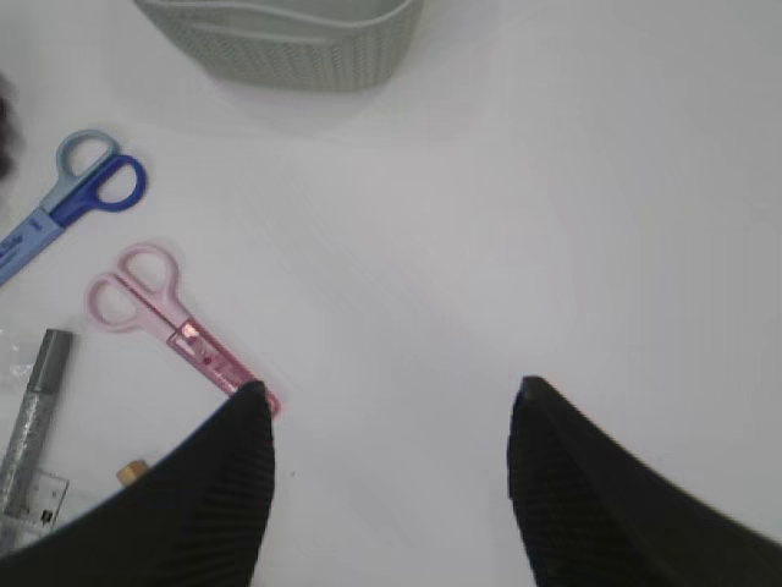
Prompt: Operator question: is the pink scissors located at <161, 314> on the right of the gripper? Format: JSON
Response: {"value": false}

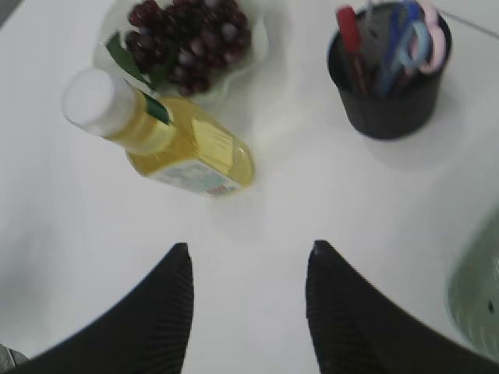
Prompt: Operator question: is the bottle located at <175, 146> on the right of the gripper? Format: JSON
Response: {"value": false}

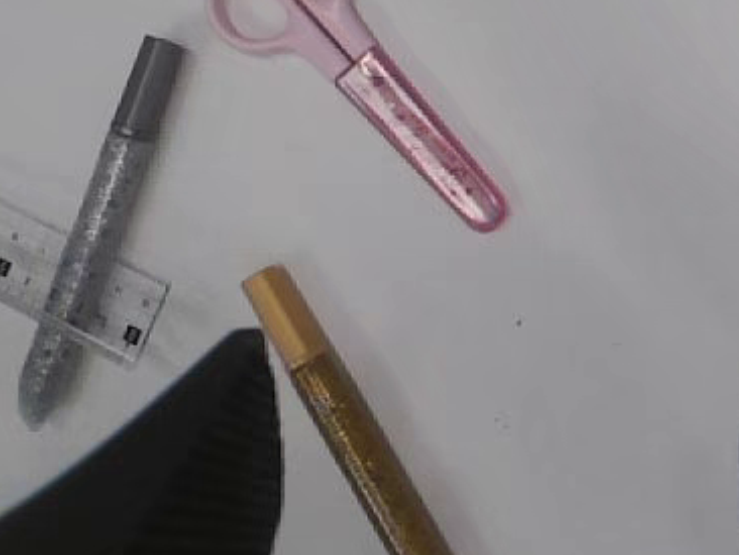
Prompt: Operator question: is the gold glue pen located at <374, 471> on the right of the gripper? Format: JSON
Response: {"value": false}

